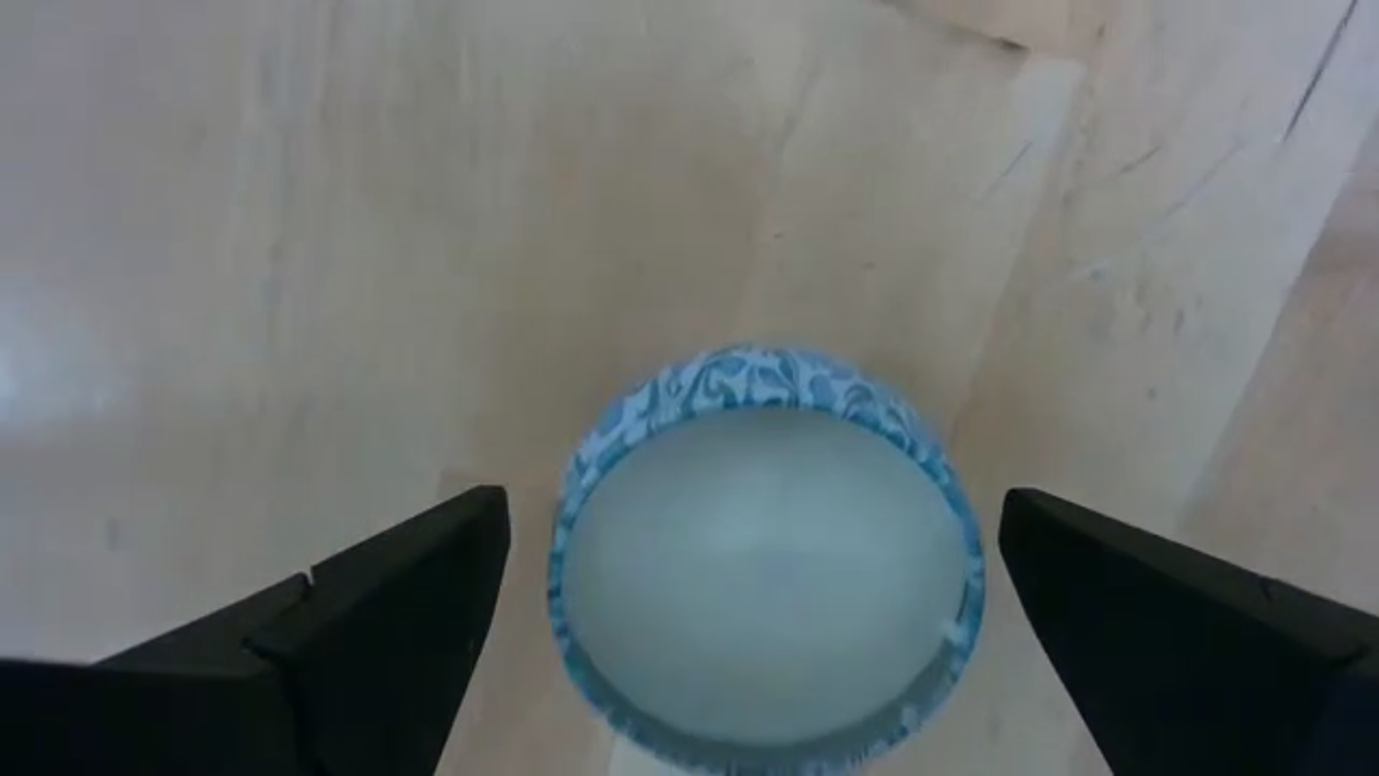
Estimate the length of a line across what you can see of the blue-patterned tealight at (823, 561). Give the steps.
Physical span ≈ 6.0 cm
Endpoints: (550, 561), (983, 561)
Span in the image = 983 - 550 = 433 px
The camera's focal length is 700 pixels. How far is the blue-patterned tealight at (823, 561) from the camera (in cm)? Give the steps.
Distance from the camera = focal length × physical span / span in the image = 700 × 6.0 / 433 = 9.7 cm
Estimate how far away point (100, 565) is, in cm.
13.4
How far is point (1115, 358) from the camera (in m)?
0.12
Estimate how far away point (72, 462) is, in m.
0.13
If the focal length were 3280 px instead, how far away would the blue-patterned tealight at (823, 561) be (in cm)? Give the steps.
Distance from the camera = focal length × physical span / span in the image = 3280 × 6.0 / 433 = 45.5 cm
